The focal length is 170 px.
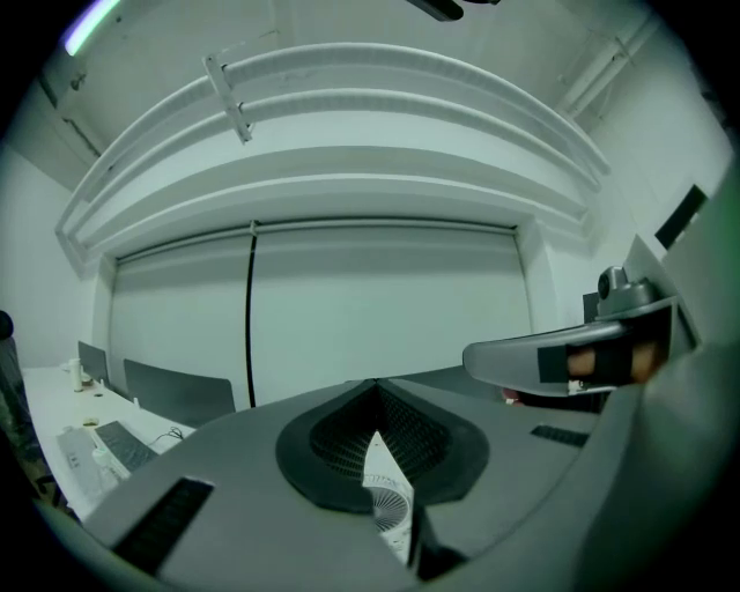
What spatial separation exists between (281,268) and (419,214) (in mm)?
817

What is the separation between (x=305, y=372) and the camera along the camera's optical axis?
0.760 metres

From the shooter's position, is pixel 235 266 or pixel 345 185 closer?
pixel 345 185

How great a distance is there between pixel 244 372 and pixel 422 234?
122.1cm

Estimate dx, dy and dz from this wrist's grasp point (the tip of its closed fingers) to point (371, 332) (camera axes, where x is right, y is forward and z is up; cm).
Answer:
(-0.9, 71.6, -13.3)

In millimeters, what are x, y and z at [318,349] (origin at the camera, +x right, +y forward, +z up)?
(-253, 788, -266)

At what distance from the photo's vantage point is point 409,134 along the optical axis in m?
0.717

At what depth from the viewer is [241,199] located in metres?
0.686

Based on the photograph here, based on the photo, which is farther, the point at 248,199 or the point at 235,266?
the point at 235,266

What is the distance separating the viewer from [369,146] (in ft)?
2.233

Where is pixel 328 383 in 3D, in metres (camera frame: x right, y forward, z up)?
(-0.203, 0.761, -0.424)

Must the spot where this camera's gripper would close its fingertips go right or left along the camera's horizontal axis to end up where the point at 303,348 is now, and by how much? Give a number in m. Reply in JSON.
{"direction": "left", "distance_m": 0.334}

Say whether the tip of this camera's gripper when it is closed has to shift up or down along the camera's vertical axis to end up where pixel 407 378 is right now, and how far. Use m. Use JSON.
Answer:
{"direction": "down", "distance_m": 0.229}

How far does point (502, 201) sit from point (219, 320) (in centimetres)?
174.1

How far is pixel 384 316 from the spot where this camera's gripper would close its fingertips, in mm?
741

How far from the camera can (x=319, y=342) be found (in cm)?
79.5

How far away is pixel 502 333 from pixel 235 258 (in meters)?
1.613

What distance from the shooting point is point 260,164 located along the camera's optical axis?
67.6 cm

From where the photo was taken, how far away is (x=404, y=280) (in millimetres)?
892

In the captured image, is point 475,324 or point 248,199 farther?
point 475,324

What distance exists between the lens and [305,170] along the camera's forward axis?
0.760 metres

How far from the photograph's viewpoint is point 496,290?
935mm

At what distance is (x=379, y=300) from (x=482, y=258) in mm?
703

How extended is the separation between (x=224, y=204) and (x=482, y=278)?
58.28 inches

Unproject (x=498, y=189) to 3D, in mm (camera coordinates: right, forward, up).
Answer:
(805, 865, 667)
